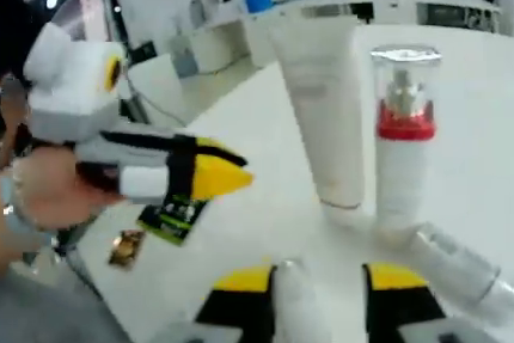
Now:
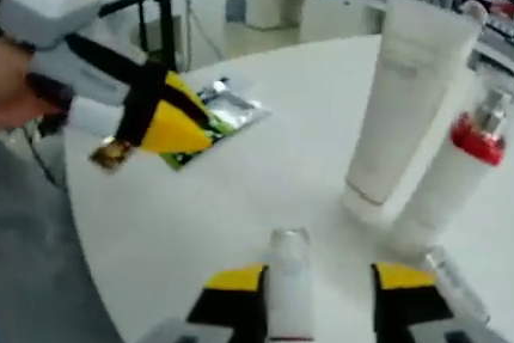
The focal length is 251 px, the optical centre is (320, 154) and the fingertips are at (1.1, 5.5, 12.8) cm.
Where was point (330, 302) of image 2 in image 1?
[336, 308]
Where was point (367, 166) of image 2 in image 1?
[328, 182]
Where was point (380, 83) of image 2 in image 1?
[300, 111]
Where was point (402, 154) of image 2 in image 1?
[350, 161]
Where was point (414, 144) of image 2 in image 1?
[357, 145]
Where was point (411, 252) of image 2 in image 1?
[399, 240]
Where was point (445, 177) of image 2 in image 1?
[391, 169]
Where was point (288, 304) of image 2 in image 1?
[300, 324]
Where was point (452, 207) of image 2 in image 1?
[413, 188]
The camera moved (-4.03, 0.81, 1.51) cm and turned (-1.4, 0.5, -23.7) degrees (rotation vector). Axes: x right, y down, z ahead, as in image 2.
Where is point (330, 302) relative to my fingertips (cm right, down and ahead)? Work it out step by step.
In image 1: (336, 308)
Lens distortion: too large to triangulate
Estimated depth ≈ 16.3 cm
Right of the camera ≈ 0.8 cm
Down from the camera ≈ 11.0 cm
From the fingertips = (right, down, depth) - fingertips = (0.8, 11.0, 16.3) - (1.1, 5.5, 12.8) = (-0.3, 5.5, 3.5) cm
Would the fingertips close on that exact spot? no
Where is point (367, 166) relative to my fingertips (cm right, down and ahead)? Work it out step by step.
In image 1: (328, 182)
Lens distortion: small
Without the rotation = (328, 182) rotated by (1.4, -0.5, 23.7) degrees = (315, 176)
Shift in x = 315 - 367 = -52 px
Pixels from centre = 315 - 320 = -5 px
Depth = (focal length · move right - pixels from centre · move ahead) / shift = (251 · (-4.03) - (-5) · 1.51) / (-52) = (-1011.53 - (-7.55)) / (-52) = -1003.98 / (-52) = 19.3 cm
Right of the camera = (x - centre x) · depth / focal length = (367 - 320) · 19.3 / 251 = 3.6 cm
Down from the camera = (y - centre y) · depth / focal length = (166 - 154) · 19.3 / 251 = 0.9 cm
From the fingertips = (right, down, depth) - fingertips = (3.6, 0.9, 19.3) - (1.1, 5.5, 12.8) = (2.5, -4.6, 6.5) cm
Would the fingertips close on that exact spot? no
